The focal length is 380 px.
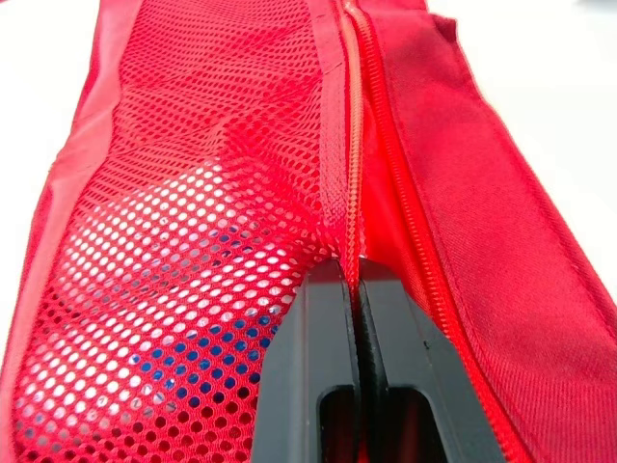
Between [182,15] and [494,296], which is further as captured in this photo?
[182,15]

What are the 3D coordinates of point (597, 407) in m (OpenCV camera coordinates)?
(0.064, 0.039, 0.084)

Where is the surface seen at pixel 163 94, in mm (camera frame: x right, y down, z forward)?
(-62, -59, 160)

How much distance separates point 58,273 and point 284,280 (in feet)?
0.248

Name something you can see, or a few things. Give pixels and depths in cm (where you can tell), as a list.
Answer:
- mesh pocket (193, 192)
- zipper (356, 145): 10.5 cm

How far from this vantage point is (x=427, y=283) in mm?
99

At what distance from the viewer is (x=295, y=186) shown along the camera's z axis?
0.109 metres

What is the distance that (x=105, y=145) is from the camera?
150 mm

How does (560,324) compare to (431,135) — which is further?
(431,135)

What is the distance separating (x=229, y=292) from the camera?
0.099m

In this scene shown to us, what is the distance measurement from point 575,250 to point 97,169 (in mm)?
162

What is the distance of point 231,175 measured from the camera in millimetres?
118

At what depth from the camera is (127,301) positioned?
0.107 m

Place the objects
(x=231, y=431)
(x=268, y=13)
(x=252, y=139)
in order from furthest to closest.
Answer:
(x=268, y=13) → (x=252, y=139) → (x=231, y=431)

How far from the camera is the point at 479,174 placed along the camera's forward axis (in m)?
0.123

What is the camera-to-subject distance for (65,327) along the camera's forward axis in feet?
0.355

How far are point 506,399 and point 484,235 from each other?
1.75 inches

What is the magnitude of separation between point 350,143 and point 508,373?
0.233 feet
